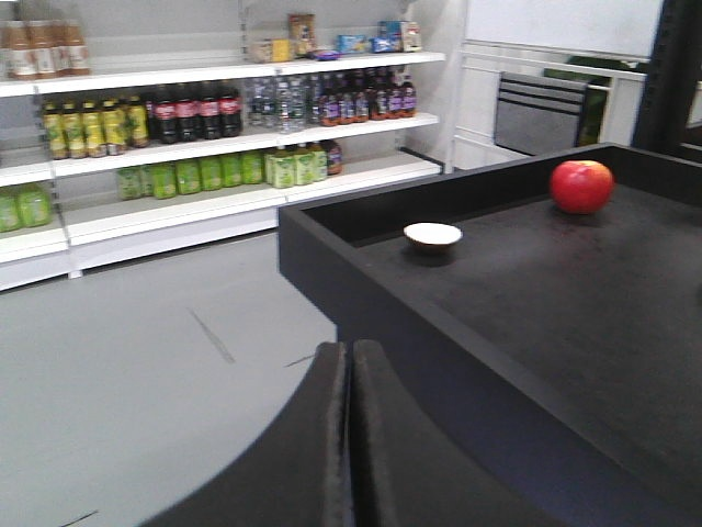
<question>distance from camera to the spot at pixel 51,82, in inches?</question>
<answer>81.0 inches</answer>
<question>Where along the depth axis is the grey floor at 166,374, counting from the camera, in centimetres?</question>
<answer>164.9 centimetres</answer>
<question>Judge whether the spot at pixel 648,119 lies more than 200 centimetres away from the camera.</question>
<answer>no</answer>
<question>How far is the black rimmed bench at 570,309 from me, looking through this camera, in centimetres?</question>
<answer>64.6 centimetres</answer>
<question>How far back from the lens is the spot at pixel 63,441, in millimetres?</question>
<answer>1406 millimetres</answer>
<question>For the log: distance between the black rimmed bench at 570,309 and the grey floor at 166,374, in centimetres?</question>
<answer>132.8 centimetres</answer>
